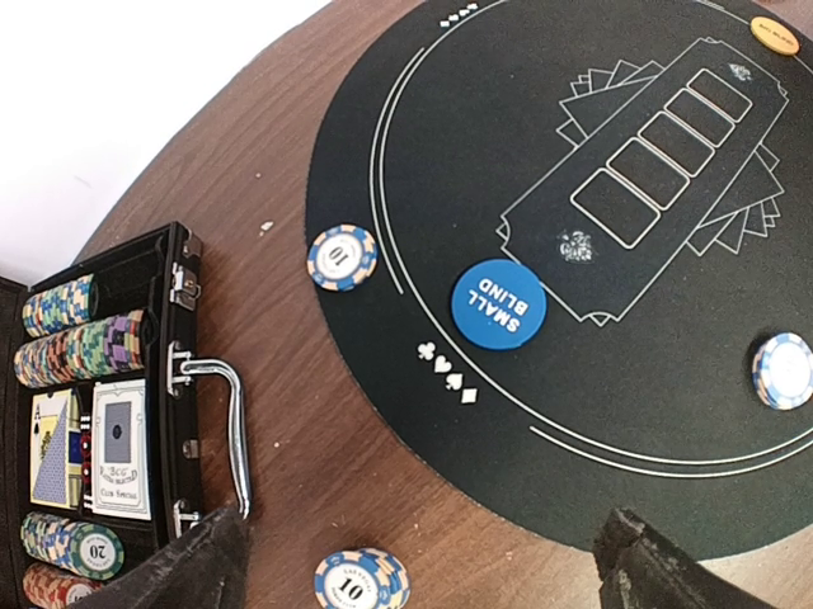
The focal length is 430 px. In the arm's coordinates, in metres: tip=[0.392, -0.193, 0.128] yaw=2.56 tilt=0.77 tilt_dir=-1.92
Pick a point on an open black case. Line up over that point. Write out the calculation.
Open black case: pixel (100, 420)
Where the gripper would land: (472, 495)
Gap right in the image ≈ -0.241 m
Gap up in the image ≈ 0.026 m
Image right, in the arm's axes = (cos(yaw), sin(yaw)) = (cos(2.56), sin(2.56)) = (-0.836, 0.549)
Image up, in the arm's axes = (-sin(yaw), cos(yaw)) = (-0.549, -0.836)
Move = gap right × image right + gap up × image up = -0.241 × (-0.836, 0.549) + 0.026 × (-0.549, -0.836) = (0.187, -0.154) m
Goal = tip + move = (0.392, -0.193) + (0.187, -0.154) = (0.579, -0.347) m
Distance to move = √(0.187² + (-0.154)²) = 0.242 m
Lined up to begin with (within 0.02 m)? 0.242 ≥ 0.02, so no
